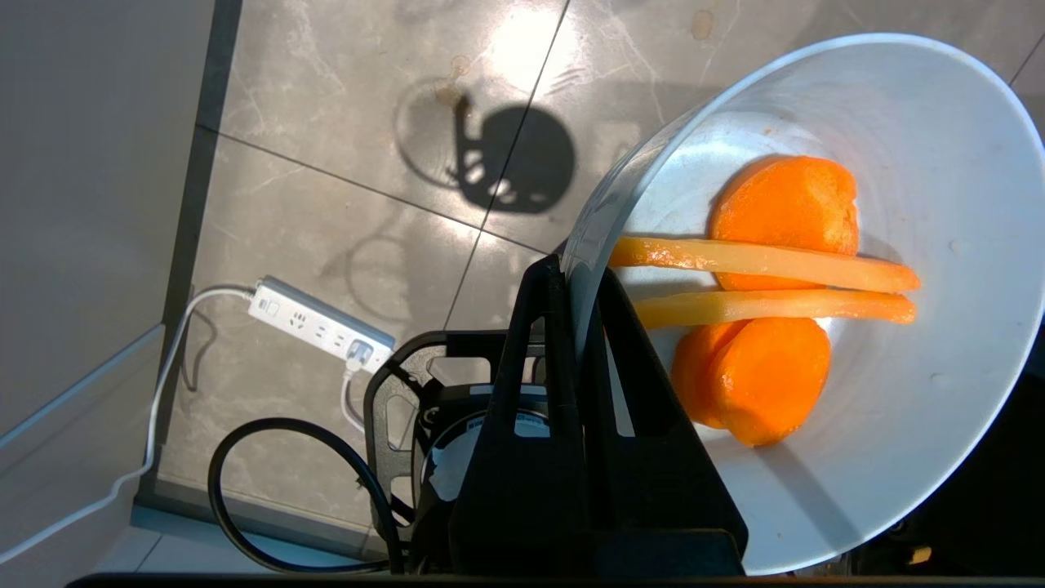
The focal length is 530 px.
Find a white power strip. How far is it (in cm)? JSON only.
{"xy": [284, 307], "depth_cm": 76.4}
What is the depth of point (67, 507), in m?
0.590
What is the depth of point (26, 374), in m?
0.464
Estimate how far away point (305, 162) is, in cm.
71.9
